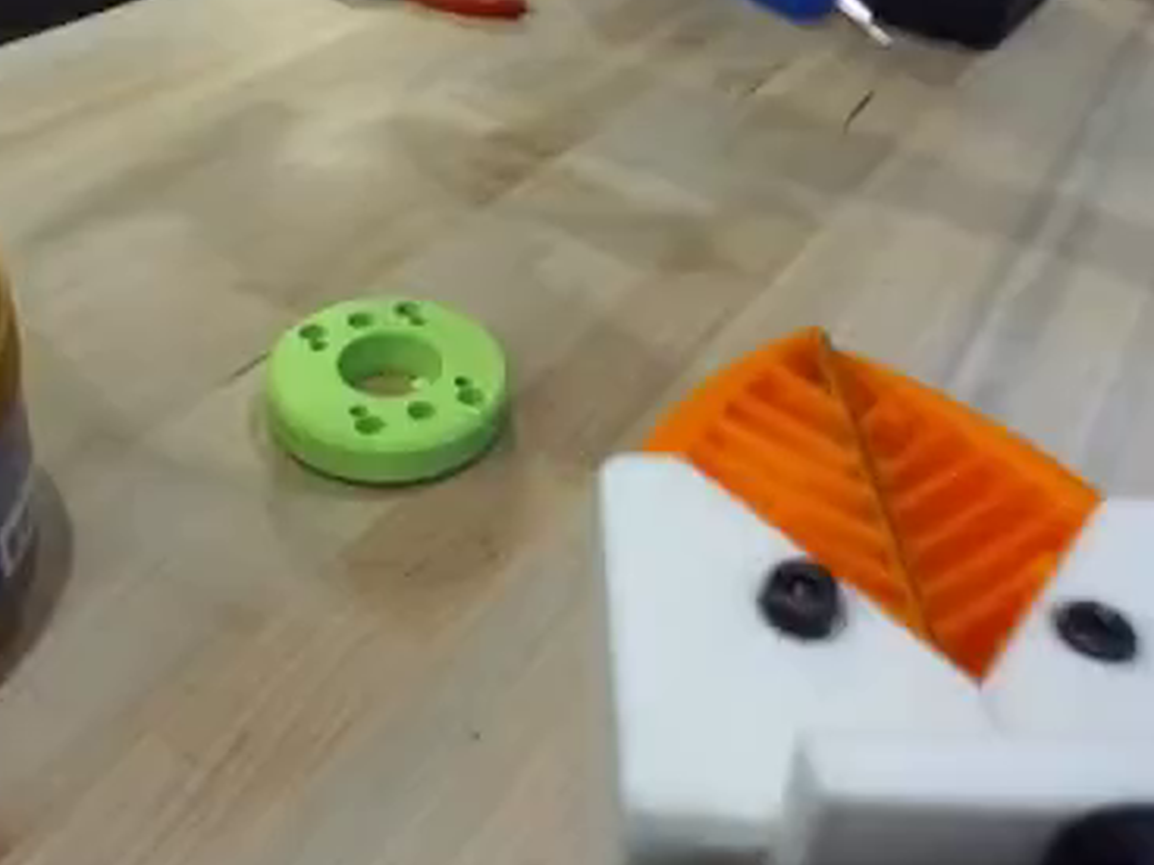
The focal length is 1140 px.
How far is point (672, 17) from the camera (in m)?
0.768
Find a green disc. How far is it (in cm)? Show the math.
Pixel: (384, 365)
Opposite edges: (268, 390), (506, 390)
Span in pixels = 506 - 268 = 238 px
Real span ≈ 8.3 cm
Distance = focal length * real span / span in pixels = 1140 * 8.3 / 238 = 39.8 cm
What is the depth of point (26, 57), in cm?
64.1
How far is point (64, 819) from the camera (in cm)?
29.1
